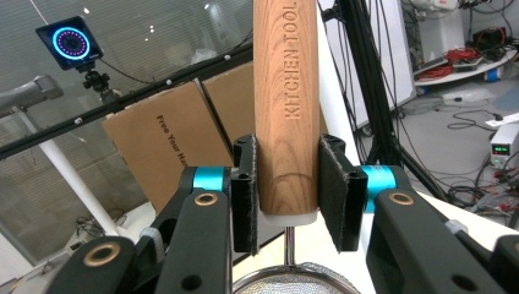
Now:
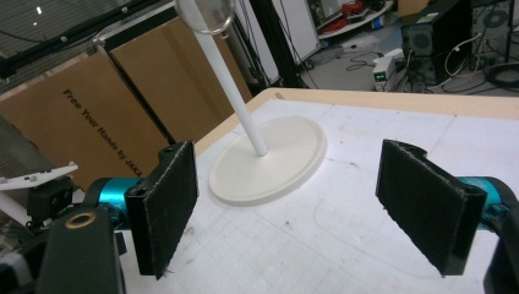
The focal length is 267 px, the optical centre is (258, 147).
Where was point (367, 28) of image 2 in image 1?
[478, 79]
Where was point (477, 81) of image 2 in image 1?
out of view
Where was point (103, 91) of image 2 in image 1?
[190, 119]
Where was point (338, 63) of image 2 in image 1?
[437, 116]
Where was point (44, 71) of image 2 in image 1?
[146, 97]
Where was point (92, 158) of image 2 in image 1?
[168, 180]
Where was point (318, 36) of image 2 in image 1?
[415, 82]
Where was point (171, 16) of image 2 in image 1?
hidden
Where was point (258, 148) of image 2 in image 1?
out of view
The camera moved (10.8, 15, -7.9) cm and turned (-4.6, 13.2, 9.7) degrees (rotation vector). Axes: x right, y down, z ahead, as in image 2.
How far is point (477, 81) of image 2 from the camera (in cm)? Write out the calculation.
Match in image 1: out of view, so can't triangulate
Depth: about 141.1 cm
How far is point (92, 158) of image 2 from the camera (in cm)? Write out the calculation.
Match in image 1: (168, 180)
Lens distortion: small
Corrected for the turn = (168, 180) rotated by (4.6, -13.2, -9.7) degrees = (100, 183)
Shift in y = 183 - 158 = 25 px
Pixels from centre = 183 - 147 = 36 px
Depth = (focal length * move down - pixels from centre * move ahead) / shift = (267 * 15 - 36 * (-7.9)) / 25 = (4005 - (-284.4)) / 25 = 4289.4 / 25 = 171.6 cm
